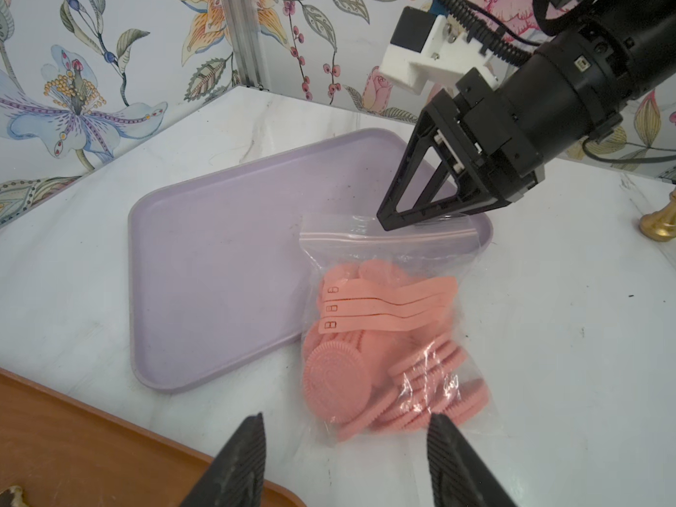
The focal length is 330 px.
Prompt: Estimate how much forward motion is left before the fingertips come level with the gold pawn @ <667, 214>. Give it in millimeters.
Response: 207 mm

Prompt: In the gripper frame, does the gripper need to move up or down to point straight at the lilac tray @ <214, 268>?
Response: down

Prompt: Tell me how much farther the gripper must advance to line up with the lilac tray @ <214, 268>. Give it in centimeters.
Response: 18.6 cm

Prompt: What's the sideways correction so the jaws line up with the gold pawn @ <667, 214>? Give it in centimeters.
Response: right 28.1 cm

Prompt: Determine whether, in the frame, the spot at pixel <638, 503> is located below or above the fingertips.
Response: below

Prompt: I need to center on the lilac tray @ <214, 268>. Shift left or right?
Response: left

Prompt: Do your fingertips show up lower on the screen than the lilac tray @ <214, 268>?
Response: yes

